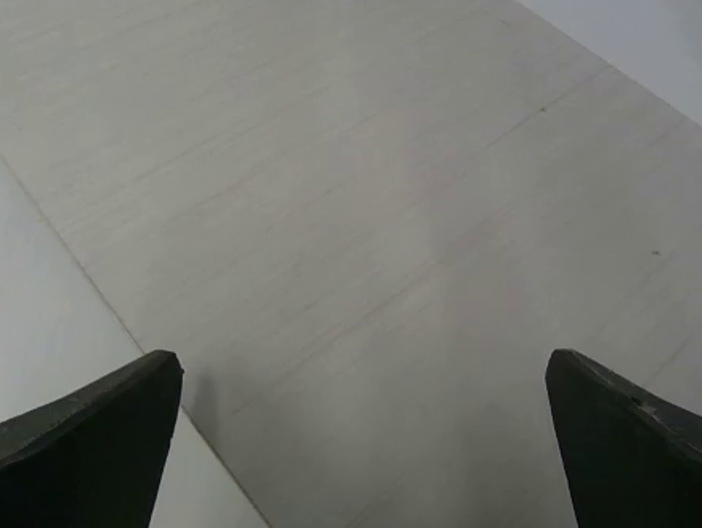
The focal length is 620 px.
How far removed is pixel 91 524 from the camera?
0.342 ft

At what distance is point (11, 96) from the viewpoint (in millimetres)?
221

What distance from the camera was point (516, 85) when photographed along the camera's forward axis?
0.232m

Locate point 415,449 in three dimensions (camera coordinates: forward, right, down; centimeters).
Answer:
(15.4, 1.6, 4.6)

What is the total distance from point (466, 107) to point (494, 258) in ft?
0.218

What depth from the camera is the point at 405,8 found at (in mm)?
257

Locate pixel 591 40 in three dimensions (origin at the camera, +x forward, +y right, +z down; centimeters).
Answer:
(34.7, 13.6, -12.6)

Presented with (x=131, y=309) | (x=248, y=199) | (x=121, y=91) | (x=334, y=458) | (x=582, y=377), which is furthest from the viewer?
(x=121, y=91)

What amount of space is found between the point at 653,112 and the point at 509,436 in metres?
0.143

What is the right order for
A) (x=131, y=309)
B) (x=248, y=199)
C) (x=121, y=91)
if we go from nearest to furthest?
(x=131, y=309) → (x=248, y=199) → (x=121, y=91)

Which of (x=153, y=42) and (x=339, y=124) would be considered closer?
(x=339, y=124)

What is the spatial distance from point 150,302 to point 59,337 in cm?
8.5

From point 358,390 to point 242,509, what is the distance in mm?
74

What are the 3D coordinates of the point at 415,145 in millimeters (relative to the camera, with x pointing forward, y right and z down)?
(213, 22, -40)

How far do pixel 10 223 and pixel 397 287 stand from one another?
183 millimetres

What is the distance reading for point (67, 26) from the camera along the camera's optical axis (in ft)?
0.796

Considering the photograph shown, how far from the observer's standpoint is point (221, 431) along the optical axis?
156 millimetres

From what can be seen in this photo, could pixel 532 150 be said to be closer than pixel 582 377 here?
No

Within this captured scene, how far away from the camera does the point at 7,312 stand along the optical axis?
24.5 centimetres

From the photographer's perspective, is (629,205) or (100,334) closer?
(629,205)

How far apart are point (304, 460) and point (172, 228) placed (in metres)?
0.082

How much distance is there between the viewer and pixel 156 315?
174 millimetres

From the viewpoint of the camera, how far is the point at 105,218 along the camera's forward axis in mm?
192
